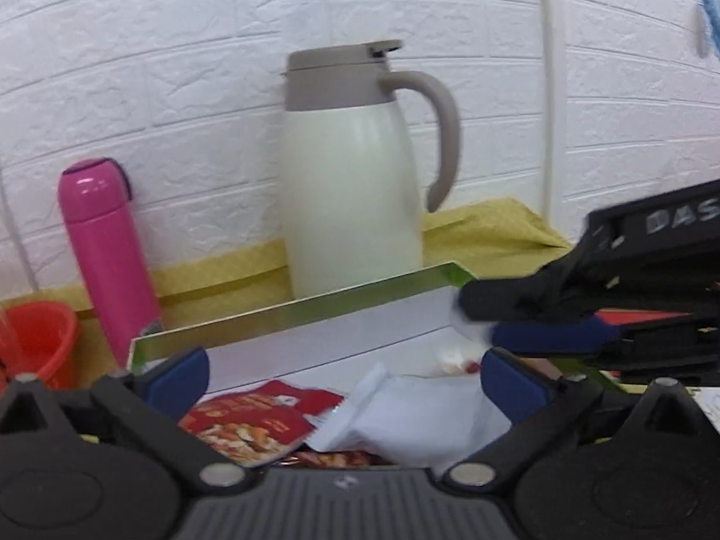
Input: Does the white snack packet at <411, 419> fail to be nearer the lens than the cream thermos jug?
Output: No
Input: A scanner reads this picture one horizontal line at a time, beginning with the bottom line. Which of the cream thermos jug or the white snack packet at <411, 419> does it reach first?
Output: The white snack packet
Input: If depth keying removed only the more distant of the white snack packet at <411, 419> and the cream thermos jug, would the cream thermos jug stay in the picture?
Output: No
